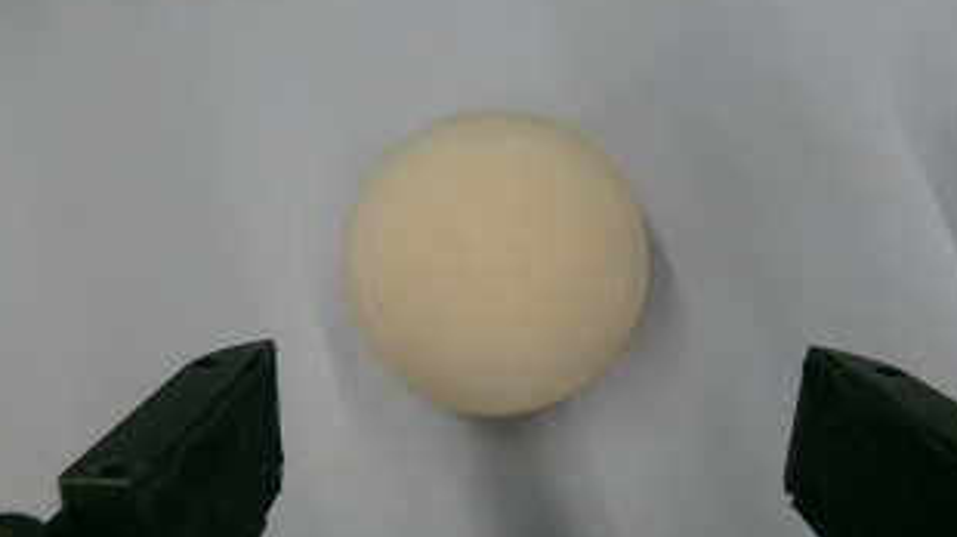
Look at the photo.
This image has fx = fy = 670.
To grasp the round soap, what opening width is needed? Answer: Something like 2.5 in.
